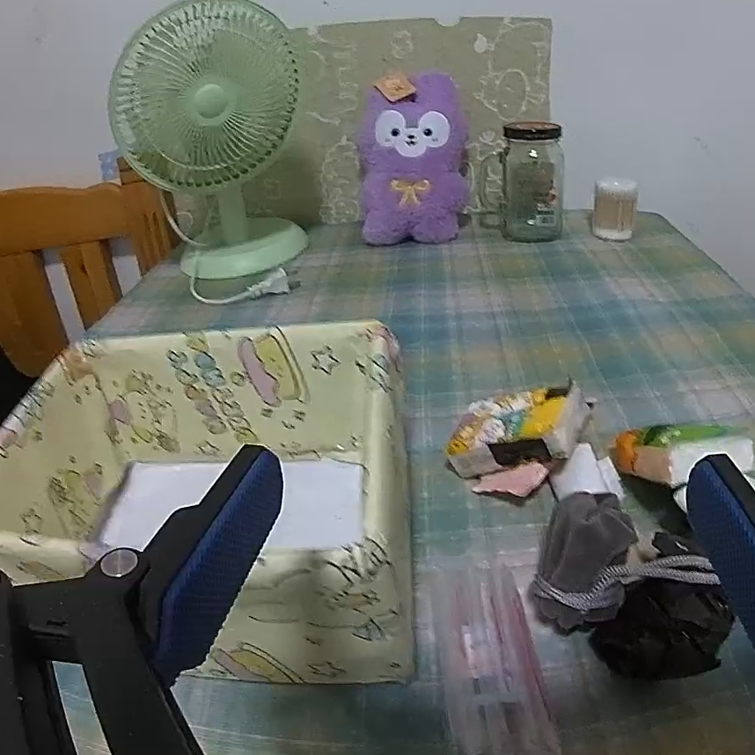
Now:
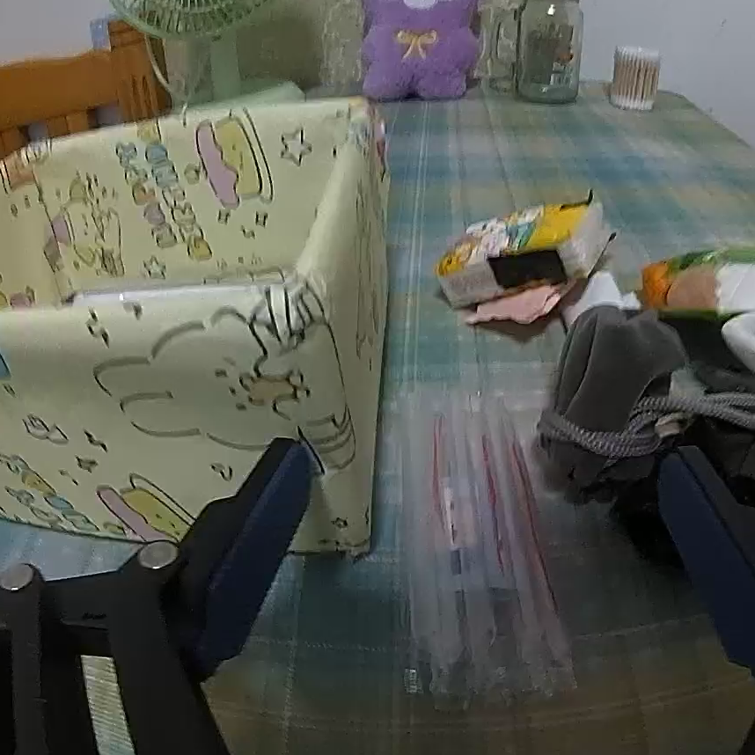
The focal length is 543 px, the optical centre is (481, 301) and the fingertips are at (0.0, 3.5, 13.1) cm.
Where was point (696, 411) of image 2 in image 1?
[646, 574]
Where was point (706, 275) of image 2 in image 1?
[661, 455]
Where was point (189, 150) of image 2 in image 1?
[233, 360]
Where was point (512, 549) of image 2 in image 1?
[515, 675]
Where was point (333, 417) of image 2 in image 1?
[392, 610]
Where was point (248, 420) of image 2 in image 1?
[335, 614]
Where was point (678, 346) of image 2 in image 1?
[633, 528]
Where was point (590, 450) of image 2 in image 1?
[569, 606]
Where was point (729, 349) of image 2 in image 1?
[680, 510]
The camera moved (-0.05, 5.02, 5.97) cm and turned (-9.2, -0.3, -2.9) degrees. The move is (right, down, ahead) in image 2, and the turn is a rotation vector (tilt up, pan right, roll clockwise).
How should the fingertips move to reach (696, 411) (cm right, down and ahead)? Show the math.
In image 1: (646, 574)
Lens distortion: too large to triangulate
Depth by eye ≈ 15.1 cm
Right of the camera ≈ 6.4 cm
Down from the camera ≈ 3.3 cm
Offset = (right, down, depth) - fingertips = (6.4, 3.3, 15.1) - (0.0, 3.5, 13.1) = (6.4, -0.2, 2.0) cm
Between the fingers? no
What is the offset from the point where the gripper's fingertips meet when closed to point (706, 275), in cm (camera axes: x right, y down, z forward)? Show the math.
In image 1: (661, 455)
Lens distortion: too large to triangulate
Depth by eye ≈ 20.1 cm
Right of the camera ≈ 8.8 cm
Down from the camera ≈ -1.0 cm
Offset = (right, down, depth) - fingertips = (8.8, -1.0, 20.1) - (0.0, 3.5, 13.1) = (8.8, -4.5, 7.0) cm
Between the fingers? no
